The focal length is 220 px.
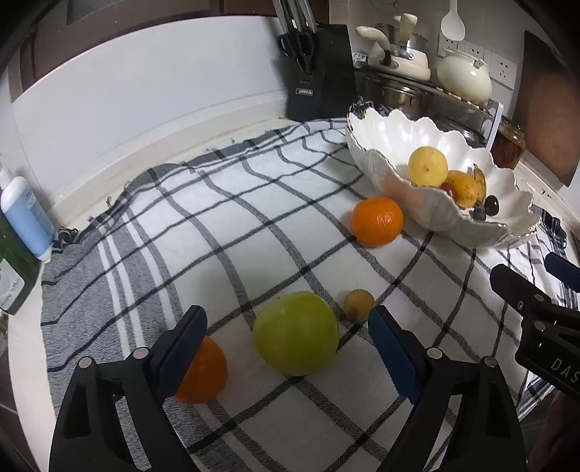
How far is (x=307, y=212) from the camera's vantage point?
0.738ft

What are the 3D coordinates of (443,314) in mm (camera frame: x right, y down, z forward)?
(128, 55, 145)

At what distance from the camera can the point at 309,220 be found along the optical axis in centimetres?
21.7

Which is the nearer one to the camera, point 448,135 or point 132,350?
point 132,350

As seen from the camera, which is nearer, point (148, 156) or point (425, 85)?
point (148, 156)

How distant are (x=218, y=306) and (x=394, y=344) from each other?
0.12 meters

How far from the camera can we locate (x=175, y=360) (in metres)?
0.07

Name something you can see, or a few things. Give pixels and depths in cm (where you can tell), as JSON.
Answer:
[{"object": "orange", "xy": [205, 374], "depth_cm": 9.8}, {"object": "black knife block", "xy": [319, 73], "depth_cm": 32.4}, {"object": "green apple", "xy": [295, 332], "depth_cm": 10.4}, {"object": "small brownish fruit", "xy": [359, 305], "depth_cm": 13.9}, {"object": "blue bottle", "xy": [25, 218]}, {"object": "checked cloth", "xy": [218, 225], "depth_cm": 21.4}]

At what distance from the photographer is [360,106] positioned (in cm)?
43.5

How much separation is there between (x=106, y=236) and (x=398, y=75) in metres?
0.65

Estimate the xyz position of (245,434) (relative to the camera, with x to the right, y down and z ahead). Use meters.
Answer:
(-0.025, 0.113, 0.098)

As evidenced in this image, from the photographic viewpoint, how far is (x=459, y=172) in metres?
0.22

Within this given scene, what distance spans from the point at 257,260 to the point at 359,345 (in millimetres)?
105

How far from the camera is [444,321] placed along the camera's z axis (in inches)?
5.54

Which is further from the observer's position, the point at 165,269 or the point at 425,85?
the point at 425,85

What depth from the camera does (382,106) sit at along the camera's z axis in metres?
0.42

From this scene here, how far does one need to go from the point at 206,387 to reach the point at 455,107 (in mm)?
815

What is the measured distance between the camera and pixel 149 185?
0.860 ft
